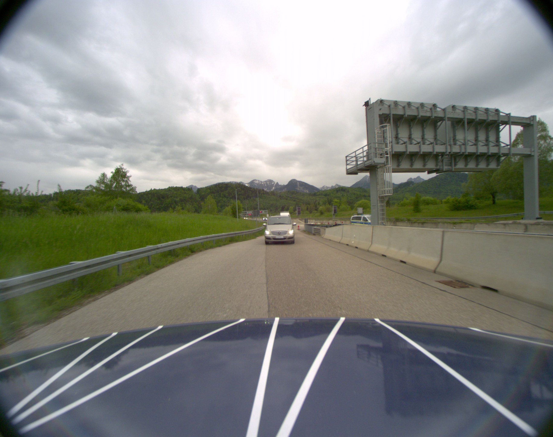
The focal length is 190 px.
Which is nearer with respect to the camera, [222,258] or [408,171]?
[222,258]

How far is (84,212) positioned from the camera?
1456cm

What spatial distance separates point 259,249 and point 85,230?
748 centimetres

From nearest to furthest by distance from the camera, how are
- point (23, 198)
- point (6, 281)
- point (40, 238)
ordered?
point (6, 281)
point (40, 238)
point (23, 198)

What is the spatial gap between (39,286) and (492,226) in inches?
1111

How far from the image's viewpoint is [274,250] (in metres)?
10.3

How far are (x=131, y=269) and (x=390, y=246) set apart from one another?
943 cm

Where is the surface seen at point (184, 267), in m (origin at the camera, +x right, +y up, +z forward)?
(-3.44, -1.71, 7.17)

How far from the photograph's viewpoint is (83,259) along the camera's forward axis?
6674 mm

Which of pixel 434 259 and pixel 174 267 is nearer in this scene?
pixel 434 259

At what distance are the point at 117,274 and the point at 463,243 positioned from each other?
904cm

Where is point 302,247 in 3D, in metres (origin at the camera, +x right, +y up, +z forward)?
(1.43, -1.56, 11.14)

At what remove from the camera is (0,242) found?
567 centimetres

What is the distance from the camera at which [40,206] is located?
39.2 feet

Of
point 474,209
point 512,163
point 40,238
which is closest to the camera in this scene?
point 40,238

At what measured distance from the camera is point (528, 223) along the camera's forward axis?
52.7ft

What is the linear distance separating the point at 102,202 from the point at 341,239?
793 inches

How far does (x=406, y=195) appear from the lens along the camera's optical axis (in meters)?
73.7

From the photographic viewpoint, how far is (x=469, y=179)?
4578 centimetres

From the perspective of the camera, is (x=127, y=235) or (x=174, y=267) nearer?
(x=174, y=267)

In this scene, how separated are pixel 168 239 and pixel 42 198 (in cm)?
848

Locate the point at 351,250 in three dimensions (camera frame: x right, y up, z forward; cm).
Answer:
(380, -154, 990)

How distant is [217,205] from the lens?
226 ft
